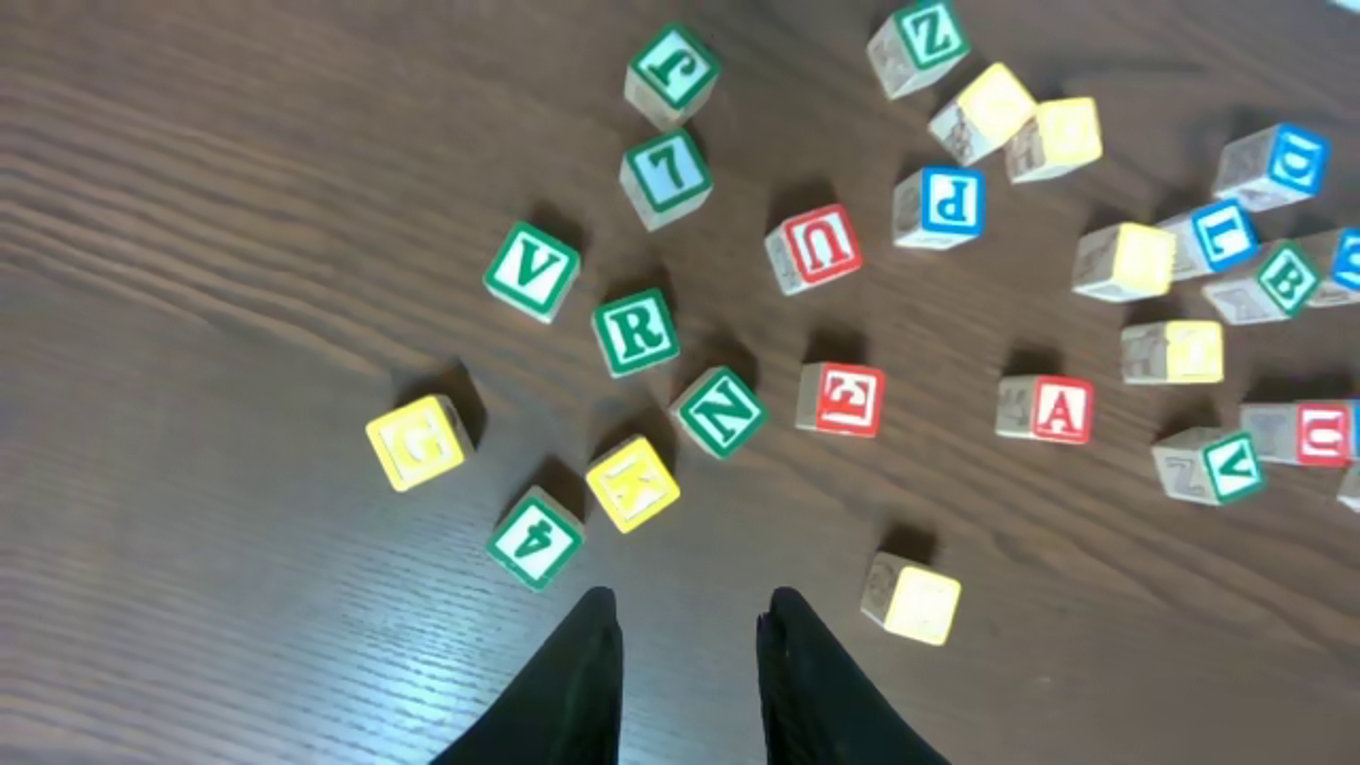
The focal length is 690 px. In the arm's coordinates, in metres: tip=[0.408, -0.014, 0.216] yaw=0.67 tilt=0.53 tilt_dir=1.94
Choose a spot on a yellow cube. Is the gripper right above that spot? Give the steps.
Yellow cube: pixel (630, 479)
Spot straight below the gripper: (602, 486)
Offset right in the image ≈ 0.012 m
Offset up in the image ≈ 0.003 m
Image right, in the arm's axes = (cos(yaw), sin(yaw)) = (cos(0.67), sin(0.67)) = (0.784, 0.621)
Image up, in the arm's axes = (-sin(yaw), cos(yaw)) = (-0.621, 0.784)
Move = offset right × image right + offset up × image up = 0.012 × (0.784, 0.621) + 0.003 × (-0.621, 0.784) = (0.008, 0.010) m
New position = tip + move = (0.408, -0.014) + (0.008, 0.010) = (0.416, -0.004) m
Length of the move = √(0.008² + 0.010²) = 0.013 m
Lined up (within 0.02 m)? 0.013 < 0.02, so yes
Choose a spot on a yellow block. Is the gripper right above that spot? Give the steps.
Yellow block: pixel (923, 606)
Spot straight below the gripper: (602, 486)
Offset right in the image ≈ 0.143 m
Offset up in the image ≈ -0.055 m
Image right, in the arm's axes = (cos(yaw), sin(yaw)) = (cos(0.67), sin(0.67)) = (0.784, 0.621)
Image up, in the arm's axes = (-sin(yaw), cos(yaw)) = (-0.621, 0.784)
Move = offset right × image right + offset up × image up = 0.143 × (0.784, 0.621) + (-0.055) × (-0.621, 0.784) = (0.146, 0.046) m
New position = tip + move = (0.408, -0.014) + (0.146, 0.046) = (0.554, 0.032) m
Length of the move = √(0.146² + 0.046²) = 0.153 m
Lined up (within 0.02 m)? 0.153 ≥ 0.02, so no
